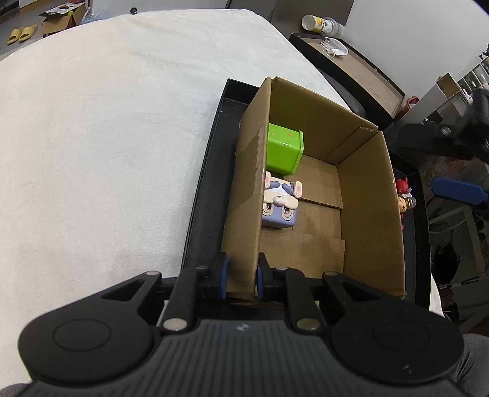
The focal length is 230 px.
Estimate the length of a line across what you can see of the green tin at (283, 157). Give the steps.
Physical size ≈ 4.8 cm
Endpoints: (282, 175), (287, 128)
Size in pixels = √((287 - 282)² + (175 - 128)²) = 47 px
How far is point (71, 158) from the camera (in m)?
0.192
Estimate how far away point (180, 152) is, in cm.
23.9
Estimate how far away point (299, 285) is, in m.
0.084
